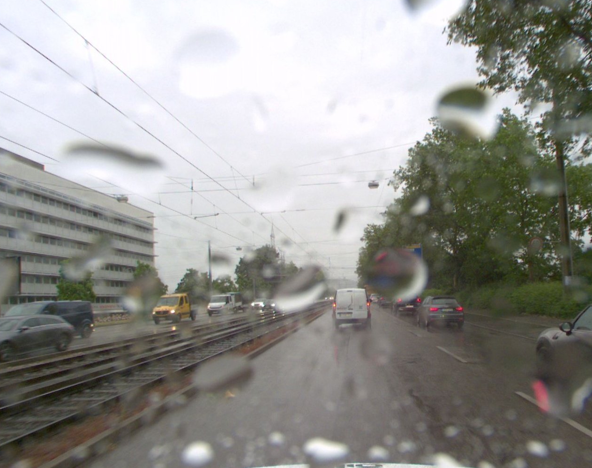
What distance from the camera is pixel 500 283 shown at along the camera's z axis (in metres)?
29.6

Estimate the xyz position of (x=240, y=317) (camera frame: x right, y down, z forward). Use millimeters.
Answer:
(-4392, 6908, 37631)

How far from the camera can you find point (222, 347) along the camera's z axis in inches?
637

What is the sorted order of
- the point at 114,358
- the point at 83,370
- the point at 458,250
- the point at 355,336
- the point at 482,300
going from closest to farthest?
1. the point at 83,370
2. the point at 114,358
3. the point at 355,336
4. the point at 482,300
5. the point at 458,250

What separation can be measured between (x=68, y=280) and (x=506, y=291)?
40.9 metres

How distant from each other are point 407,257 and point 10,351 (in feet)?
174

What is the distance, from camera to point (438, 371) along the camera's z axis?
8473 mm

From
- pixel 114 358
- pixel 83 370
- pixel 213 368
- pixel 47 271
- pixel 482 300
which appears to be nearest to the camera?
pixel 213 368

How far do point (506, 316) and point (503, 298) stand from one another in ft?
15.9

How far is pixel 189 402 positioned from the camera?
6.59 metres

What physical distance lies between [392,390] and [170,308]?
3198cm

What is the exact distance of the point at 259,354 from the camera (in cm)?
1182

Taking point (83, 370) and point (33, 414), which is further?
point (83, 370)

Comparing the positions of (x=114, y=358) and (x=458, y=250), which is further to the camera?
(x=458, y=250)

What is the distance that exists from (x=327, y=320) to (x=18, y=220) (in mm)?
73996

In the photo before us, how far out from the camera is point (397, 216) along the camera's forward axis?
126 feet

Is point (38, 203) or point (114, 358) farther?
point (38, 203)

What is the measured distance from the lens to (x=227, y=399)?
6.84 m

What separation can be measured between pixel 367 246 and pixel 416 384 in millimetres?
66253

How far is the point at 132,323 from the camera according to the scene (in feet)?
148

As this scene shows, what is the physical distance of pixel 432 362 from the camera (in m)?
9.62

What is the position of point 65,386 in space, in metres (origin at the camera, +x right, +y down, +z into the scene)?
(-4.76, 3.18, 9.70)

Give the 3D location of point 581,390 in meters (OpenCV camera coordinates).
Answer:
(4.16, 2.22, 6.01)
